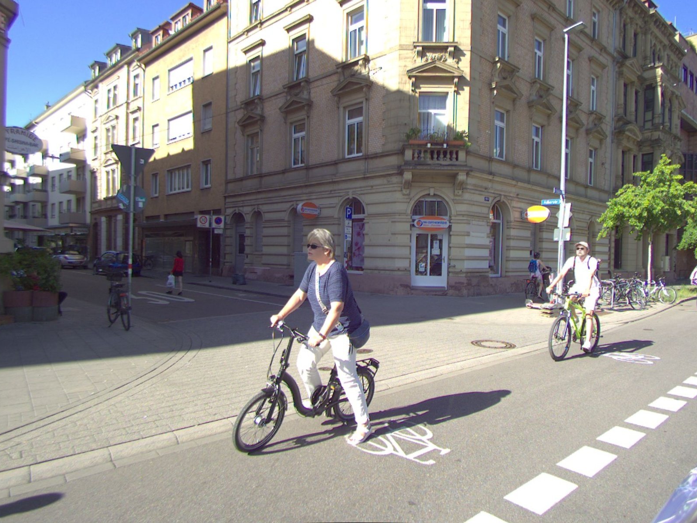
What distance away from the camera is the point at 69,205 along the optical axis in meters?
42.9

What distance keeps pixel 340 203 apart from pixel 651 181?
14.8m

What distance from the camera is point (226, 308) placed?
40.8 feet

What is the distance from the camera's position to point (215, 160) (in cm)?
2477

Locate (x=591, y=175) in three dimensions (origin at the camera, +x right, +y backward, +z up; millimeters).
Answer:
(13086, -22912, 4449)

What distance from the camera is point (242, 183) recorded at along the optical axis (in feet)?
75.6

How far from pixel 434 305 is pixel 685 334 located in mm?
6081

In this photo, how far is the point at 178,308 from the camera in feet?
40.2

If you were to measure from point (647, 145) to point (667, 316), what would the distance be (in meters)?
19.3

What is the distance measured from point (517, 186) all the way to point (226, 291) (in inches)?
504

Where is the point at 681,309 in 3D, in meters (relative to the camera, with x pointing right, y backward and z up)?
(11.19, -14.28, -1.56)

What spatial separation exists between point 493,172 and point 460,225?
276 centimetres

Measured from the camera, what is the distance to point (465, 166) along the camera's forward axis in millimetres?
15072

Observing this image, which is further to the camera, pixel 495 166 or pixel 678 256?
pixel 678 256

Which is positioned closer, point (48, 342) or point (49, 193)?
point (48, 342)

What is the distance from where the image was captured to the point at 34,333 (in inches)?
309

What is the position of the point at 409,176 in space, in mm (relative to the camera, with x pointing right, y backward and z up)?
(2179, -15309, 2898)

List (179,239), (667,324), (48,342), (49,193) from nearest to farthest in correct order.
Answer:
(48,342), (667,324), (179,239), (49,193)

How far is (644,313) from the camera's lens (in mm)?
12590

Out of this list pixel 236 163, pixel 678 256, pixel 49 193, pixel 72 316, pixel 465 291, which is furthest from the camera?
pixel 49 193

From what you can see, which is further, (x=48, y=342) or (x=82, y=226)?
(x=82, y=226)

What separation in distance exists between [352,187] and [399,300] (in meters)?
5.57

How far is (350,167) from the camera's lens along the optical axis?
17761 millimetres
